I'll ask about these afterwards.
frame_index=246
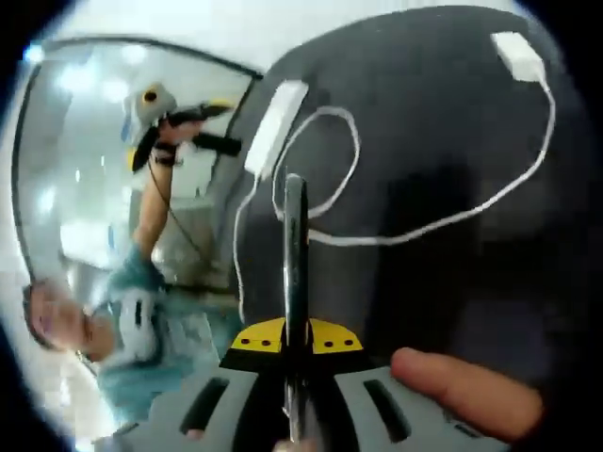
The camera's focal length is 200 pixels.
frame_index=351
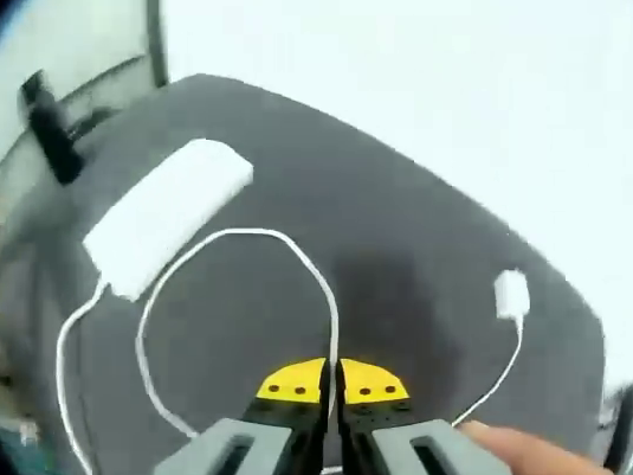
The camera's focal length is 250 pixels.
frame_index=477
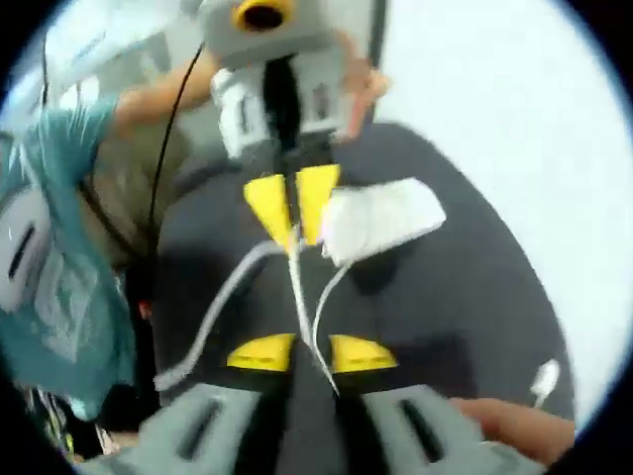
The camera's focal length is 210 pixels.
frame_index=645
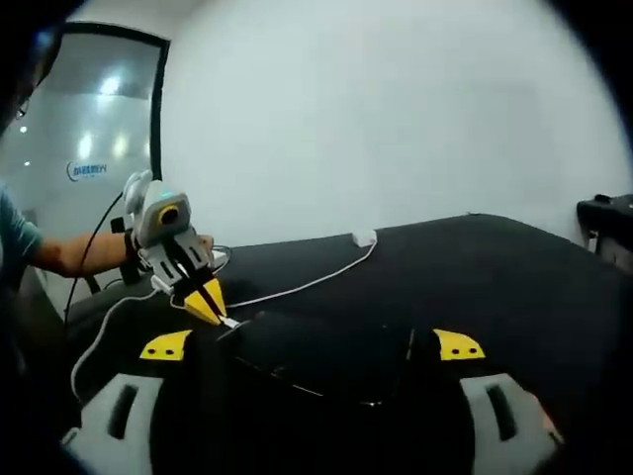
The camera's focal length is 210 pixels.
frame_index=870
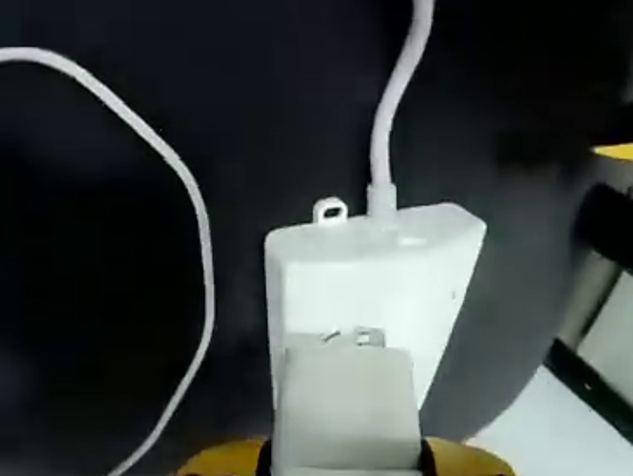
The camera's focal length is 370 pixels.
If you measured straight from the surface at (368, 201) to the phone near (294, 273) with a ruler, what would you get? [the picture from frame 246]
around 13.2 cm

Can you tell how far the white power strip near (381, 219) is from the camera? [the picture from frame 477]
around 29.6 cm

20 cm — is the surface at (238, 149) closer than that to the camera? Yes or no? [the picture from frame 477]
yes

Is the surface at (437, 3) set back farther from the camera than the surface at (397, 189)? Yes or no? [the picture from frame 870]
no

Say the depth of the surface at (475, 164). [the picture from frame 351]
around 31.9 cm

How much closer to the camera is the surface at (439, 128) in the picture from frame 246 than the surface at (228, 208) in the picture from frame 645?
63.7 cm

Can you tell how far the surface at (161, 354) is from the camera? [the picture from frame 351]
around 18.1 cm

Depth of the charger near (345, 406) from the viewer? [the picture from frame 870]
around 9.7 cm

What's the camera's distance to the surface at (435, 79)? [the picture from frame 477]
around 40.3 cm

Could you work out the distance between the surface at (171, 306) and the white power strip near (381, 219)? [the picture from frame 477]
around 32.5 cm

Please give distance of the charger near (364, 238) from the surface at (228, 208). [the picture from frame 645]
around 56.8 cm

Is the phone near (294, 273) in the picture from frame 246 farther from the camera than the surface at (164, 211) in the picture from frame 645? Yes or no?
no

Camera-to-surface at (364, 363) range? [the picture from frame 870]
around 11.2 cm

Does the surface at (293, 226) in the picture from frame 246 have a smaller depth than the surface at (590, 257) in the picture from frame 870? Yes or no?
yes

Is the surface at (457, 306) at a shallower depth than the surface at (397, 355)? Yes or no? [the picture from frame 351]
no

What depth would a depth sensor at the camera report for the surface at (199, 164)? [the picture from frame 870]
around 11.5 cm

